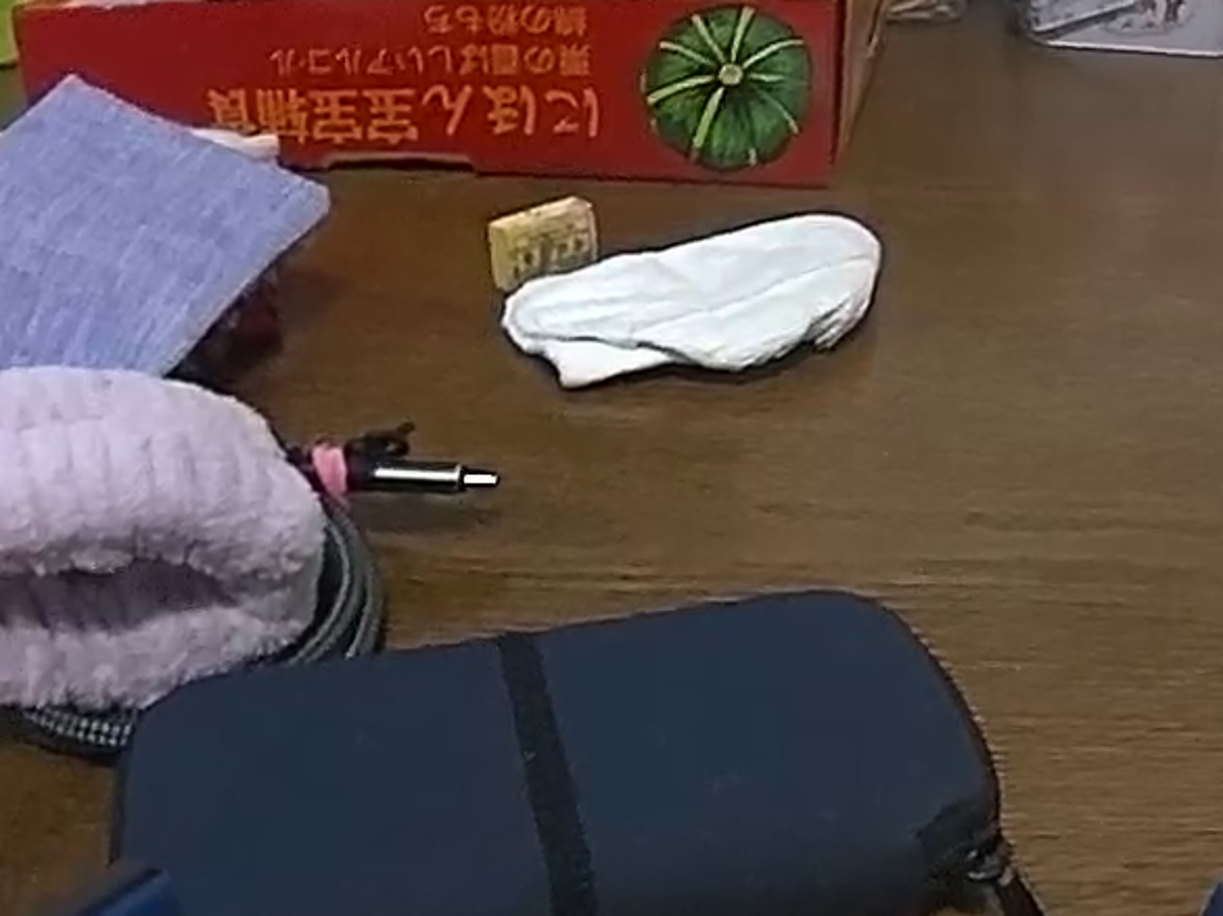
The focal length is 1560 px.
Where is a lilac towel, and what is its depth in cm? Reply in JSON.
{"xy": [26, 538], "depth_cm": 25.1}
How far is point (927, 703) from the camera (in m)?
0.252
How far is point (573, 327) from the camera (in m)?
0.413
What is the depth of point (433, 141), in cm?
54.7
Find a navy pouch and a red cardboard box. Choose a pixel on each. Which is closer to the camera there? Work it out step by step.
Navy pouch: at (490, 820), depth ≈ 22.8 cm
Red cardboard box: at (538, 28), depth ≈ 51.5 cm
Depths: 22.8 < 51.5
Closer to the camera: navy pouch
